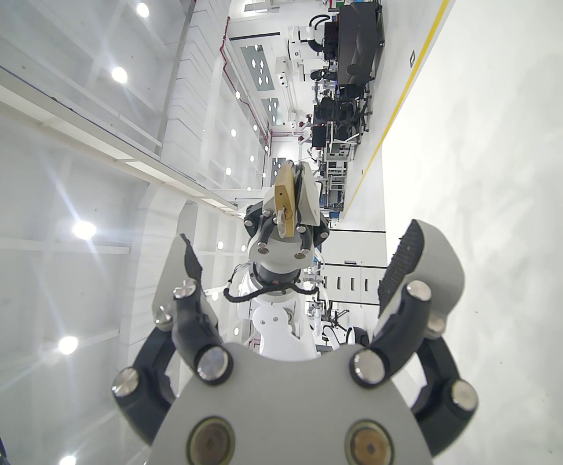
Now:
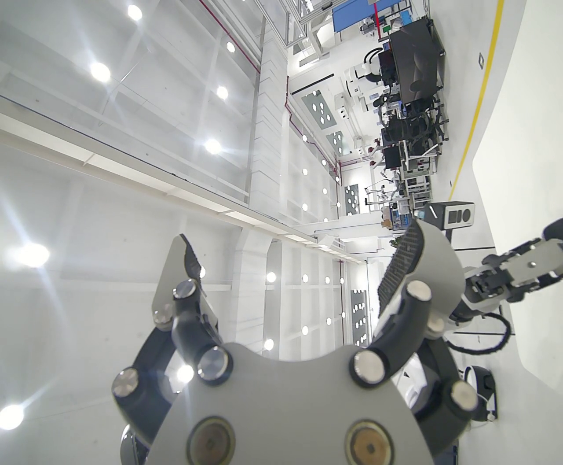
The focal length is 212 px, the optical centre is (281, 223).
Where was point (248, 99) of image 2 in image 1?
[175, 28]
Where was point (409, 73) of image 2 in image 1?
[349, 53]
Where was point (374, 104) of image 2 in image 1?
[312, 76]
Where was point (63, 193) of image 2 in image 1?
out of view
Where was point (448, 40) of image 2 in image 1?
[390, 31]
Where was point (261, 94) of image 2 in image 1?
[193, 27]
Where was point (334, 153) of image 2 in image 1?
[267, 120]
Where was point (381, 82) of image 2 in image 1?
[321, 53]
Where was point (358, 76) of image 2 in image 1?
[300, 39]
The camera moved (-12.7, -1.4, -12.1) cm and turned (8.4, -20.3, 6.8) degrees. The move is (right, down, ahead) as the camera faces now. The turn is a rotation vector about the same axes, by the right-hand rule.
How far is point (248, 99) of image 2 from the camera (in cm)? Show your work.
In image 1: (175, 28)
Lens distortion: too large to triangulate
Depth by eye ~ 511.7 cm
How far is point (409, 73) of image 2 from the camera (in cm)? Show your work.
In image 1: (349, 53)
Lens distortion: too large to triangulate
Depth by eye ~ 301.8 cm
